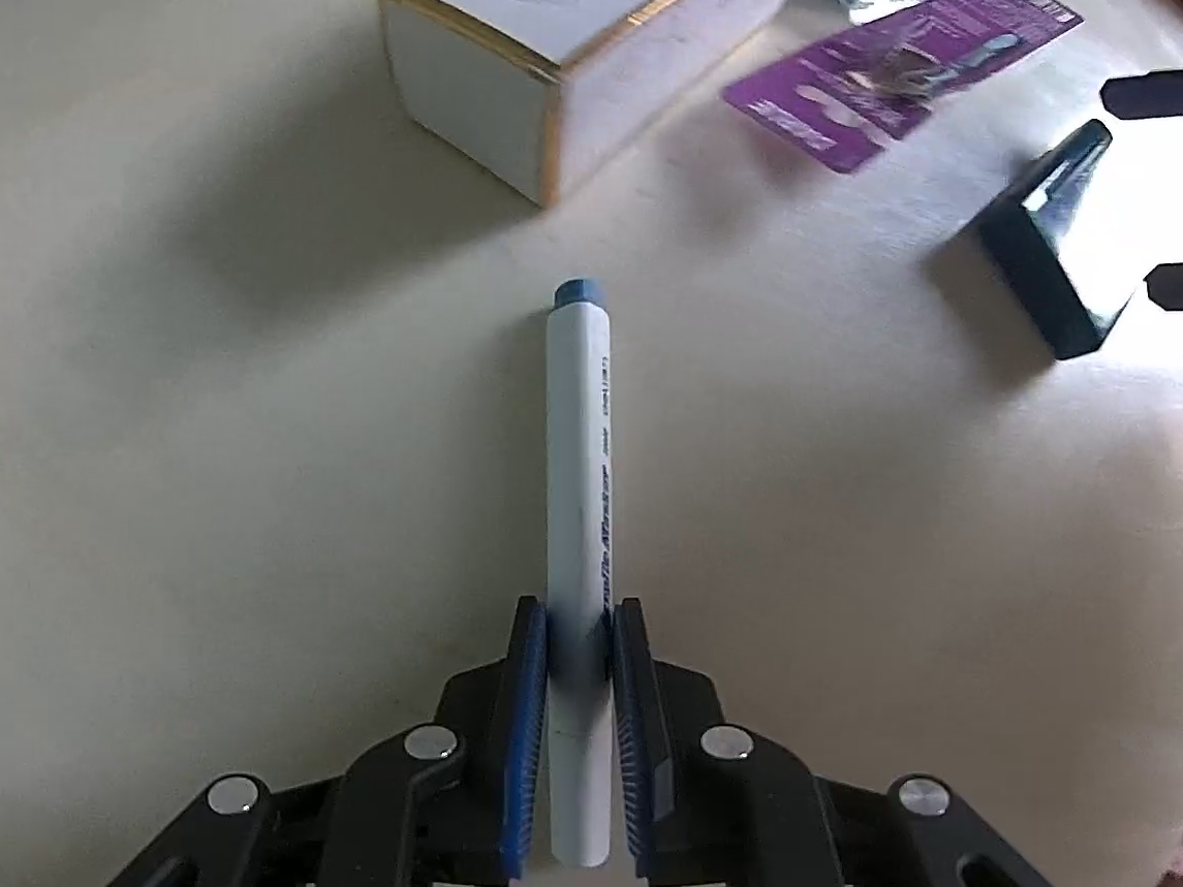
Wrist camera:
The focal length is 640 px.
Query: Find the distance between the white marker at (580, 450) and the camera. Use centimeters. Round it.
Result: I'd say 12 cm.
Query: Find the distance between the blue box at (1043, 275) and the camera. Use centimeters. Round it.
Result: I'd say 13 cm.
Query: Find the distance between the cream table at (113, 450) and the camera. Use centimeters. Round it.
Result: I'd say 11 cm.
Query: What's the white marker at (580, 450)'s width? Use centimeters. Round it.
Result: 1 cm or so.
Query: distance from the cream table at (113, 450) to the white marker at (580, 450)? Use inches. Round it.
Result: My estimate is 4 in.
